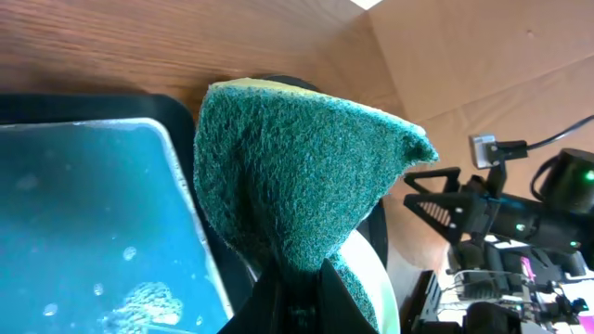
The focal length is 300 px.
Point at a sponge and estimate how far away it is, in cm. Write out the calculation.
Position in the image: (306, 153)
Opposite edges: (282, 272), (329, 95)
Size in the image = √((329 − 282)² + (272 − 95)²) = 183 px
True size ≈ 5.1 cm
Distance from the camera = focal length × true size ÷ size in the image = 300 × 5.1 ÷ 183 = 8.4 cm
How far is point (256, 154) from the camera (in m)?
0.08
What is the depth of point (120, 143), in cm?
23.7
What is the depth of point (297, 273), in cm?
8.3
